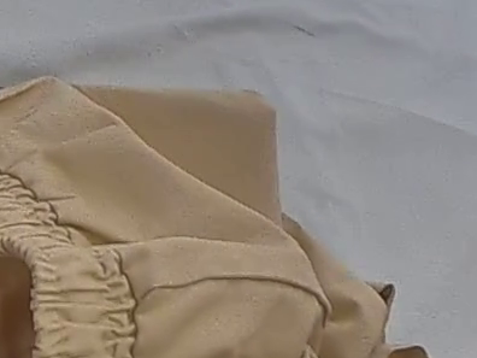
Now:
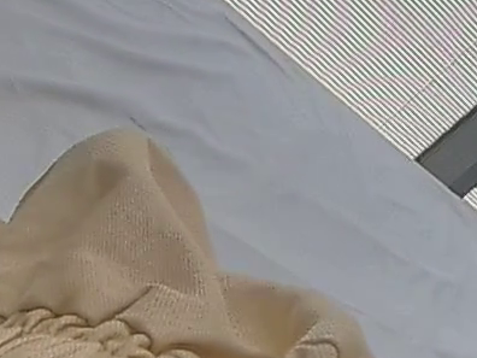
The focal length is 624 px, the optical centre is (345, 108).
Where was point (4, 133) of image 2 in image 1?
[189, 81]
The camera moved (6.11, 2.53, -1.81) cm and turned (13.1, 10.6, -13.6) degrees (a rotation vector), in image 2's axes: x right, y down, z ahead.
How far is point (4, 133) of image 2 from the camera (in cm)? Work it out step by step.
In image 1: (189, 81)
Lens distortion: too large to triangulate
Depth ≈ 44.7 cm
